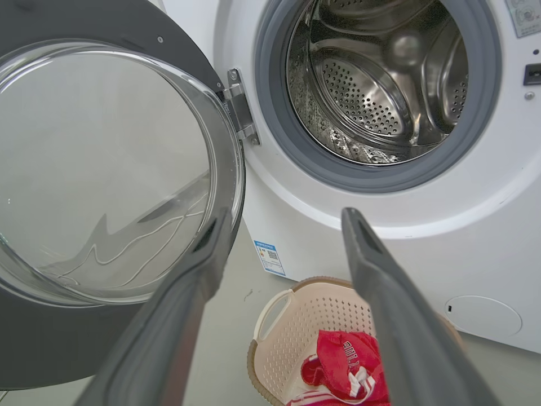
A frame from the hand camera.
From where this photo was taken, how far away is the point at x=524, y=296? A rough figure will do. around 405 mm
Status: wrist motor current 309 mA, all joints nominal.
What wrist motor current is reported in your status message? The reported wrist motor current is 309 mA.
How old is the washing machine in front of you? Can't tell from the photo.
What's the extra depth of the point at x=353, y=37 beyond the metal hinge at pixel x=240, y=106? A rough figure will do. around 187 mm
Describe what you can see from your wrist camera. A white front-loading washing machine stands with its round glass door swung open to the left, showing the shiny metal interior. On the floor below is a beige basket with red fabric items inside. Two grey gripper fingers reach up from the bottom of the view.
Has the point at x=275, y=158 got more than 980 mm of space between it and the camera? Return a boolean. false
